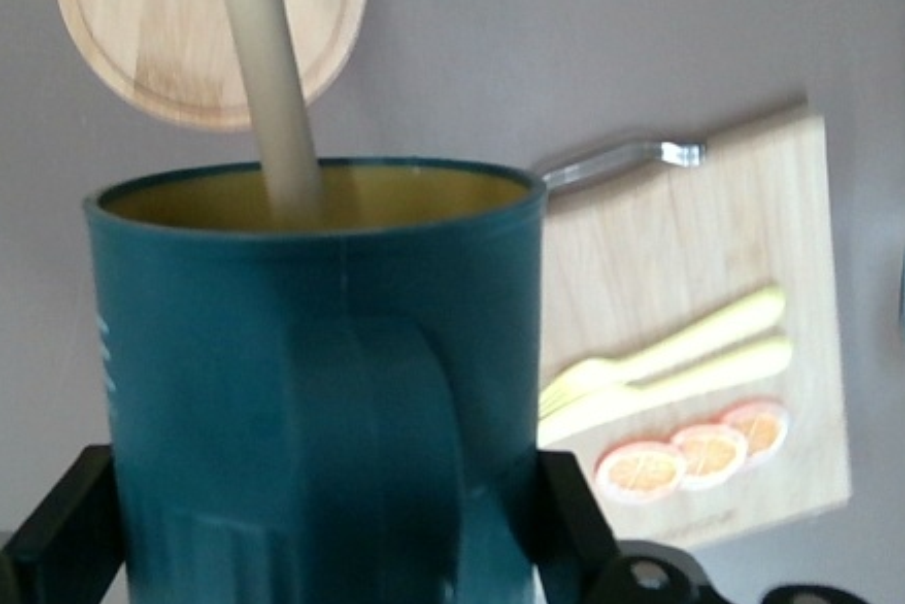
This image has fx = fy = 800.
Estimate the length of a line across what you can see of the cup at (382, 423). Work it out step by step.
Physical size ≈ 6.5 cm
Opposite edges: (112, 423), (534, 423)
Size in pixels = 534 - 112 = 422 px
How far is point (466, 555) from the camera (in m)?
0.11
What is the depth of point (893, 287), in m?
0.49
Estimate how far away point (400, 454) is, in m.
0.10
